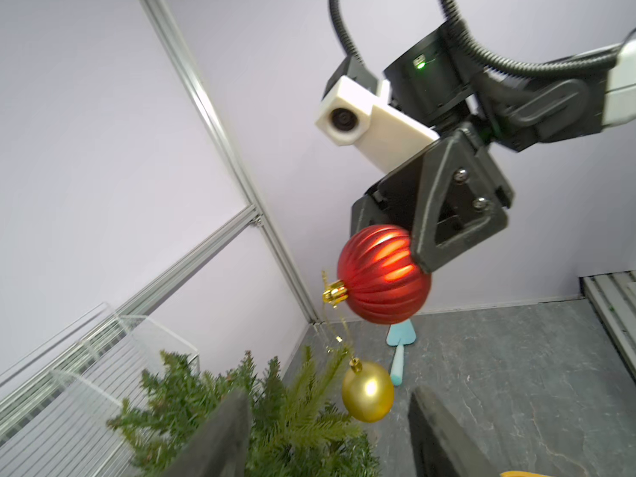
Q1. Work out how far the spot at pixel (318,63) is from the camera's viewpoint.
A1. The spot at pixel (318,63) lies at roughly 64.5 centimeters from the camera.

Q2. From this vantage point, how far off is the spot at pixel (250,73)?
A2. Looking through the camera, the spot at pixel (250,73) is about 71.1 centimeters away.

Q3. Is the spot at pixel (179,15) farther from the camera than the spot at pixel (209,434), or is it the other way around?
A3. Of the spot at pixel (179,15) and the spot at pixel (209,434), the more distant from the viewpoint is the spot at pixel (179,15).

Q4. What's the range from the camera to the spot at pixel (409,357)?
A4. The distance from the camera to the spot at pixel (409,357) is 65.7 centimeters.

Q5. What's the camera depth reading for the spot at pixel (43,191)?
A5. The z-distance from the camera to the spot at pixel (43,191) is 46.4 centimeters.

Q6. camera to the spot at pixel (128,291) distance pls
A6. The depth of the spot at pixel (128,291) is 54.3 centimeters.

